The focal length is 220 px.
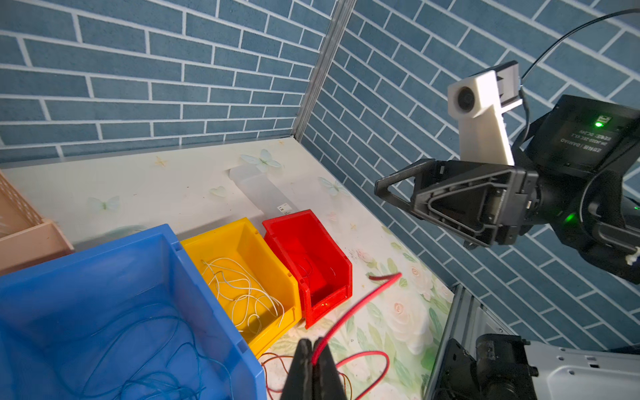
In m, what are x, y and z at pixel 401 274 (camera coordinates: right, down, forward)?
(0.226, 0.144, 0.571)

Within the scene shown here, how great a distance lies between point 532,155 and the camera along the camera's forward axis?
225mm

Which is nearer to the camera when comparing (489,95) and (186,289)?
(489,95)

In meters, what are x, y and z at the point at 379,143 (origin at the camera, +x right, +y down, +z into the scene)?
(0.201, -0.200, 0.678)

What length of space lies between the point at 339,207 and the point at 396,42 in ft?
1.39

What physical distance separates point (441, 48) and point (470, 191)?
1.658 ft

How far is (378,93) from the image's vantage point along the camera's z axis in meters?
0.64

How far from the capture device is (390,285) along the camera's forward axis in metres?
0.54

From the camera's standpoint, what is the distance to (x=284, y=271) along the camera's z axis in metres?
0.34

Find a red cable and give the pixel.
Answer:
[350,313]

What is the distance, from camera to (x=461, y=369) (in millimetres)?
407

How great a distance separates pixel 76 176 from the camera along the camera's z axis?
0.39 meters

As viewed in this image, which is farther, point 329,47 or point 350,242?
point 329,47

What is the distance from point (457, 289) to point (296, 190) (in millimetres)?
526

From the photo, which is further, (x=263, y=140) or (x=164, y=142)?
(x=263, y=140)

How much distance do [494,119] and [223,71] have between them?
0.54 m

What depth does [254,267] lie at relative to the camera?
0.40 meters

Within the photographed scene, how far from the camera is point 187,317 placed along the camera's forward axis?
309 mm
